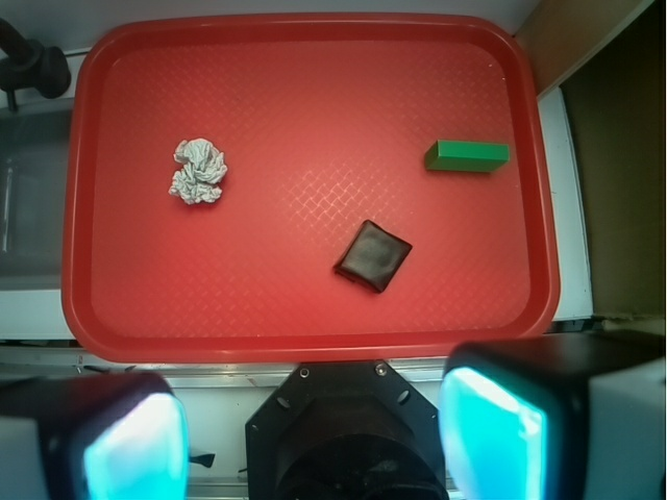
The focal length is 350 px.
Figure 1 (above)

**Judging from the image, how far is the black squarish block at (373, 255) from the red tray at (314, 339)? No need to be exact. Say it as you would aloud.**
three inches

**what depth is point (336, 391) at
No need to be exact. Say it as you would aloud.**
ten inches

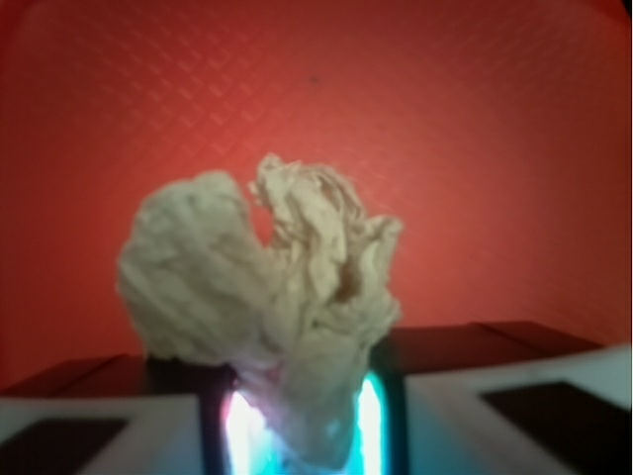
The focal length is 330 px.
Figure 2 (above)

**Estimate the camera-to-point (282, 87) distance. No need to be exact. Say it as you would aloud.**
five inches

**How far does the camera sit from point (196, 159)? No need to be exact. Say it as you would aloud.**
five inches

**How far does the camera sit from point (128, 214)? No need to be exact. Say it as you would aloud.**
four inches

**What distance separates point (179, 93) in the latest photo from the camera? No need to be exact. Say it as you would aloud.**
five inches

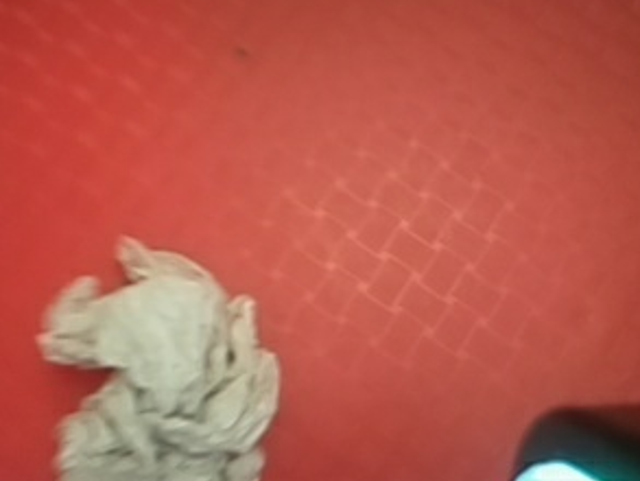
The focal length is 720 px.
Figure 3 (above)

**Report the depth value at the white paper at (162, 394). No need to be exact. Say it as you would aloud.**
five inches

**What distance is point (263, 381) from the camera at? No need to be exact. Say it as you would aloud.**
six inches

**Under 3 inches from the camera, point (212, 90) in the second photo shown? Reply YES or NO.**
NO

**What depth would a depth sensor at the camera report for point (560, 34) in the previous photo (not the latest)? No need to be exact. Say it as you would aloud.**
five inches

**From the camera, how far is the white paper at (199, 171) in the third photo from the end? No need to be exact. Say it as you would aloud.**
eleven inches

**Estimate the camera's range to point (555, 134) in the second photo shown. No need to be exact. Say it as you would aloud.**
five inches

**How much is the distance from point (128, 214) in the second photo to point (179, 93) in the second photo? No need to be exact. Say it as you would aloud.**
two inches

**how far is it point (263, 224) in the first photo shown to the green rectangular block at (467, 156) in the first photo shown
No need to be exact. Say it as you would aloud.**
seven inches

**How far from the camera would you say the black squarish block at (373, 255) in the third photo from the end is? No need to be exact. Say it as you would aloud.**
eleven inches

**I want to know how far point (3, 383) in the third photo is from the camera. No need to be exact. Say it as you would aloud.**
six inches

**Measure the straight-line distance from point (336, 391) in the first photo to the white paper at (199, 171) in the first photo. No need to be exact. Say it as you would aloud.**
eight inches

